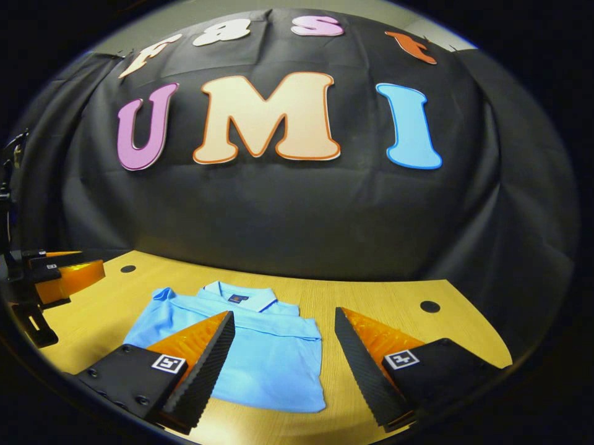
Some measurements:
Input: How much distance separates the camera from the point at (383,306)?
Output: 38.8 cm.
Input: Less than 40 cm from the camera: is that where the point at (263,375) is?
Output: Yes.
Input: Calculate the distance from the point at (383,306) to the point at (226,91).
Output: 73.5 cm.
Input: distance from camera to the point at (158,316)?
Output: 27.2 cm.
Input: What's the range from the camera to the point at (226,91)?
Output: 40.6 cm.
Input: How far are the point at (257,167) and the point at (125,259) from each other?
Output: 58.1 cm.
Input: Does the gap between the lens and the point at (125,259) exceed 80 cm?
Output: No.
